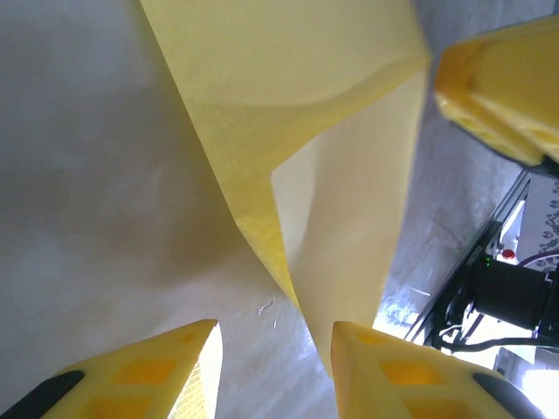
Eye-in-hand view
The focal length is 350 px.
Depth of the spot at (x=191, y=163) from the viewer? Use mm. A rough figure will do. 97 mm.
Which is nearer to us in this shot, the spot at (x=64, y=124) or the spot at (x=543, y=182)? The spot at (x=64, y=124).
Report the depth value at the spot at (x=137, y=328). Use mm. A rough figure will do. 96 mm.
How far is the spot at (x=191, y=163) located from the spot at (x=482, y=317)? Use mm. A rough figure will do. 419 mm.
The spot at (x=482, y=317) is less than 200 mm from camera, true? Nope.
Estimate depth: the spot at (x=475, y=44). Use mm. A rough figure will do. 105 mm.
